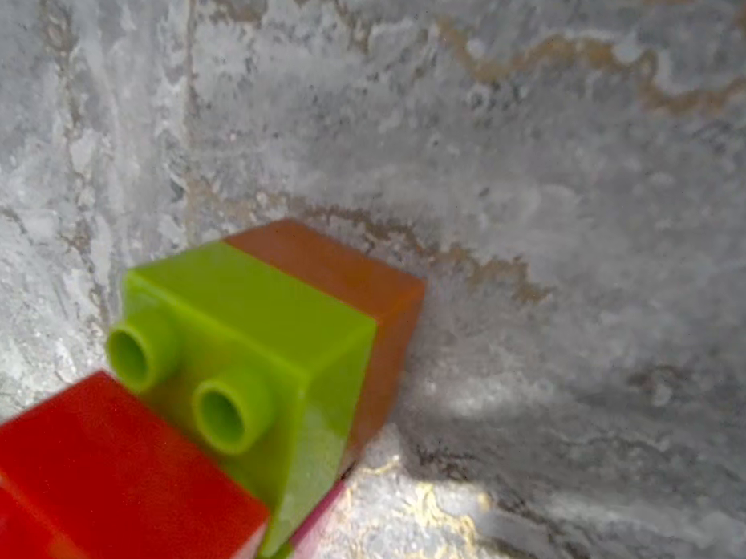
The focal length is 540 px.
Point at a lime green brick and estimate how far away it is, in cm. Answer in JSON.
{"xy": [241, 353], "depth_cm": 6.7}
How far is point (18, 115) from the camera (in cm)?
13.5
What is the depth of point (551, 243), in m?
0.08
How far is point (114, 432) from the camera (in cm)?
6.9
